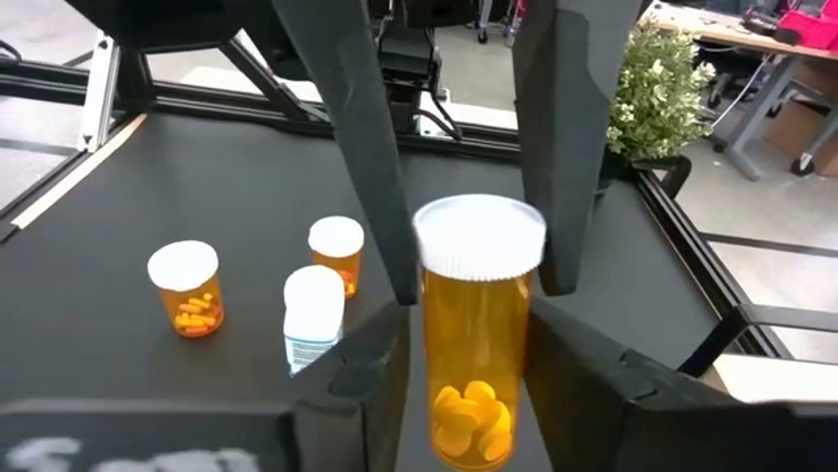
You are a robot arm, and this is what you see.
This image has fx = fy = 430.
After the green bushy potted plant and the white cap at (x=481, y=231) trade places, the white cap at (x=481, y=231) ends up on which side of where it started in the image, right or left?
Right.
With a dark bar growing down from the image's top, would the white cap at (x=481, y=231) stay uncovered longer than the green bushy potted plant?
Yes.
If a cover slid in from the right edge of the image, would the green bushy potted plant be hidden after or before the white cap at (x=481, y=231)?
Before.
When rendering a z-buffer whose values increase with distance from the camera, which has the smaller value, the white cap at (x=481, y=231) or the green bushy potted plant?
The white cap.
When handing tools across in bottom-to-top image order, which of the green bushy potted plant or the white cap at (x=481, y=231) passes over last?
The green bushy potted plant.
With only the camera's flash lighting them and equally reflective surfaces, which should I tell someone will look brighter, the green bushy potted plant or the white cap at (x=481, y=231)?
The white cap.
